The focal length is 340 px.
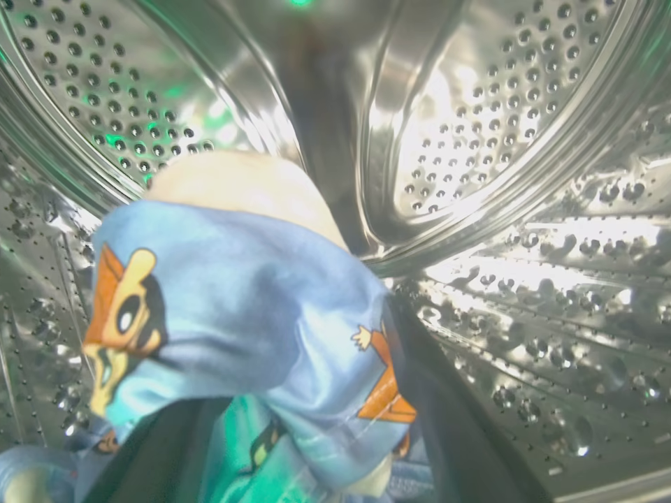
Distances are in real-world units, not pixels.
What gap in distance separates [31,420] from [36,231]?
0.449 ft

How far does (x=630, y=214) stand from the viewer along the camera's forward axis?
244 mm

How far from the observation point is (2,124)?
0.251m

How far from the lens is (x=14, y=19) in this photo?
0.230 m

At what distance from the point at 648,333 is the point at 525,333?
0.073 m

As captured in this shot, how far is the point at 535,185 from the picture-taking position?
1.036ft

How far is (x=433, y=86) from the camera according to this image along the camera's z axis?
0.891ft

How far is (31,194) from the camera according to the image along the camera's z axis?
25.5 cm

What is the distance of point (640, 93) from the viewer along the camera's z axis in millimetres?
254

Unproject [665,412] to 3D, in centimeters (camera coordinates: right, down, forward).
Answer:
(17.9, 8.8, 18.6)

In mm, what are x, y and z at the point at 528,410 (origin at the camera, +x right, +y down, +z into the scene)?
(129, 107, 235)

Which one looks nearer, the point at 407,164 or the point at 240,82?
the point at 240,82

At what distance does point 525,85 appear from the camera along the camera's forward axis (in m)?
0.279

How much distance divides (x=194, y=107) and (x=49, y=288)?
0.574 feet

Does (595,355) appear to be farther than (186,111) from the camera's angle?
No

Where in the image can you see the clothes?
(242, 300)

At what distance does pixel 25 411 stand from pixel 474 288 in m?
0.332

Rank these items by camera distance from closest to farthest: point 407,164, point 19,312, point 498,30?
1. point 19,312
2. point 498,30
3. point 407,164
